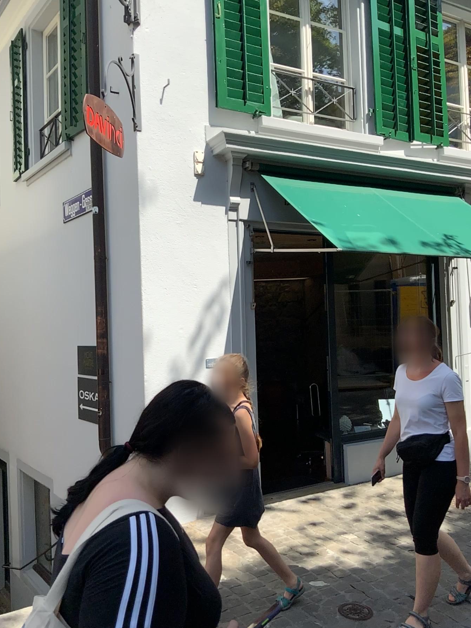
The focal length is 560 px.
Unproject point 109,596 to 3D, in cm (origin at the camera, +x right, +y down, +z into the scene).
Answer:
(-22, 48, 96)

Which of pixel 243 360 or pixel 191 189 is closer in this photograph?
pixel 243 360

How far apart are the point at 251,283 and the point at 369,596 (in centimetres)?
258

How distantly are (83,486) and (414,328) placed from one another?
222 cm

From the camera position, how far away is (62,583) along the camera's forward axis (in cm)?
103

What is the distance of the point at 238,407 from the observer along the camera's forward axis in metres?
2.96

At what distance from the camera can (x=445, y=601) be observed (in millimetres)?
3242

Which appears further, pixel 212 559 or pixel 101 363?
pixel 101 363

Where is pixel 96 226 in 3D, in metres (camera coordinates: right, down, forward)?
(-1.18, -0.75, 4.76)

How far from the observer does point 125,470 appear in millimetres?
1208

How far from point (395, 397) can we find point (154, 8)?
141 inches

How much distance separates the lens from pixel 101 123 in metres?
4.42

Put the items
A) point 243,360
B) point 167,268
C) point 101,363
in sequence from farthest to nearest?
1. point 101,363
2. point 167,268
3. point 243,360

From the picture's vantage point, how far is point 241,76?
4.80 meters

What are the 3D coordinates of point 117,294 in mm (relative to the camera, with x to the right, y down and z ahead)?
(-961, -159, 4558)

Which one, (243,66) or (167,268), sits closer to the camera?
(167,268)

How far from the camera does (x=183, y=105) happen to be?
455cm

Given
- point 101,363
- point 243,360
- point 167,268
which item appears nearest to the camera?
point 243,360

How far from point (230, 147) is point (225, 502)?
117 inches

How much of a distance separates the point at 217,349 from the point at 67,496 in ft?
11.3

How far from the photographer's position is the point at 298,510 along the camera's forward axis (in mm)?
4673

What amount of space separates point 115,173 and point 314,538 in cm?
320

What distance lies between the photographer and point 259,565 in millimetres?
3564
